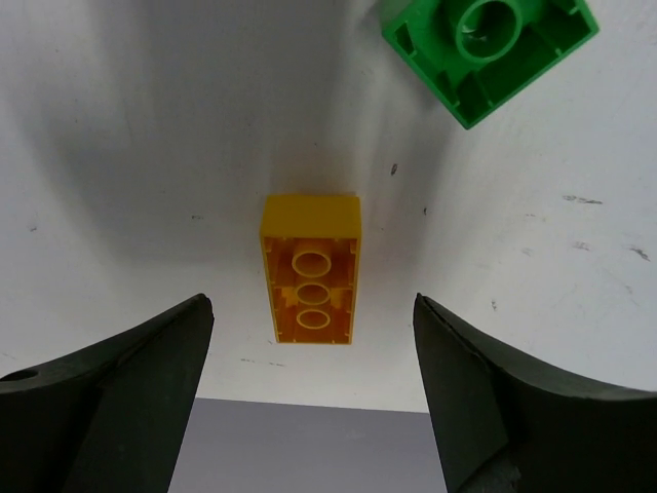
width of the orange-yellow lego?
A: 0.7 cm
B: 3.1 cm
C: 1.4 cm
B: 3.1 cm
ok so the orange-yellow lego and the small green brick, which one is further away from the camera in this shot
A: the small green brick
B: the orange-yellow lego
B: the orange-yellow lego
